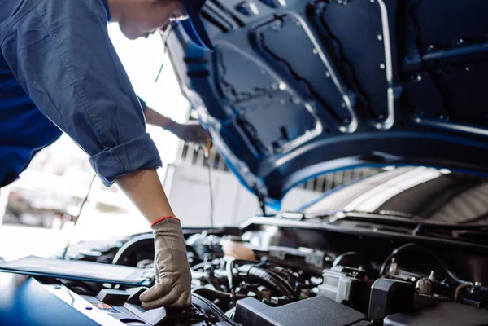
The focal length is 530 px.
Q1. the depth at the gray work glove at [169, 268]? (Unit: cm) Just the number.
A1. 112.8

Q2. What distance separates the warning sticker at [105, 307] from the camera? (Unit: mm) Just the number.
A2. 1193

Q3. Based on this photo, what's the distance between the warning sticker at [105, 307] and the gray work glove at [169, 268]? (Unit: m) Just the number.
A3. 0.195

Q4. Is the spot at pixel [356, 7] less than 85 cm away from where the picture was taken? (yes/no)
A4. No.

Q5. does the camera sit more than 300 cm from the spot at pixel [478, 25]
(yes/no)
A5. No.

